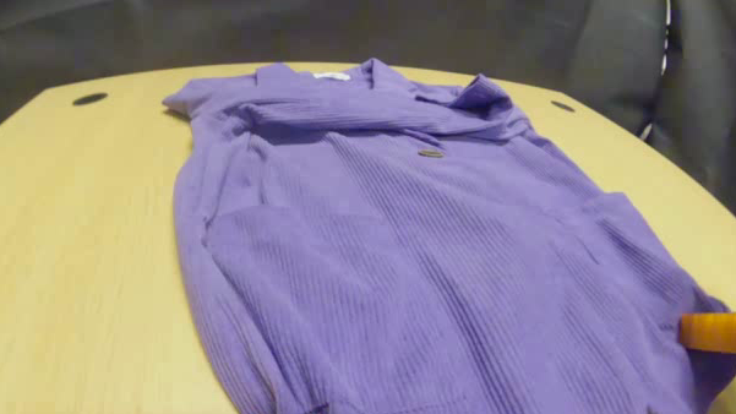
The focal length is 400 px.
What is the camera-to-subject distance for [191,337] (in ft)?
0.57

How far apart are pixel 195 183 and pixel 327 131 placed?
143mm

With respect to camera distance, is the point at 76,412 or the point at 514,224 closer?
the point at 76,412

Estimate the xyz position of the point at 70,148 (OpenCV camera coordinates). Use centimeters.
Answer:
(-32.1, -8.9, 34.0)

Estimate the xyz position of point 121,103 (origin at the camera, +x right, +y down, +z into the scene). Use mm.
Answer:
(-345, -188, 474)

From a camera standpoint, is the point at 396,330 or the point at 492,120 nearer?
the point at 396,330

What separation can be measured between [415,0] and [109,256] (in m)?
0.76

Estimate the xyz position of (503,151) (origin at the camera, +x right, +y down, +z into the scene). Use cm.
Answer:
(15.0, -7.2, 40.9)

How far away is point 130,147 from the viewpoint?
35.0cm

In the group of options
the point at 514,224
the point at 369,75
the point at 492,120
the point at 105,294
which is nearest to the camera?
the point at 105,294

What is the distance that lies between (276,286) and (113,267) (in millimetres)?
110

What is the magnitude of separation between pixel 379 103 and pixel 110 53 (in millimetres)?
591

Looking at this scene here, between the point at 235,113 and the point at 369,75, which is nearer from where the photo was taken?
the point at 235,113

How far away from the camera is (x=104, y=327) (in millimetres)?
165

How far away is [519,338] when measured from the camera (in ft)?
0.62

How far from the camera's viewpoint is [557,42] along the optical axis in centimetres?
82.7

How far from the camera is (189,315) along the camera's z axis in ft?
0.61

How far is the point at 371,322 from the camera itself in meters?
0.19

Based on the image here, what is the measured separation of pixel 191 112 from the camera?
40.2 cm

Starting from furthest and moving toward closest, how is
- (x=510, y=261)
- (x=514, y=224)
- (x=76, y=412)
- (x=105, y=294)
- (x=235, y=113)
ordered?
(x=235, y=113), (x=514, y=224), (x=510, y=261), (x=105, y=294), (x=76, y=412)

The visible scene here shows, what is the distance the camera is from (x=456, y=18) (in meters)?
0.74

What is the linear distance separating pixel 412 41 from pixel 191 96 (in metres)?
0.51

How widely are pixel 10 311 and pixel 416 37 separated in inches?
32.56
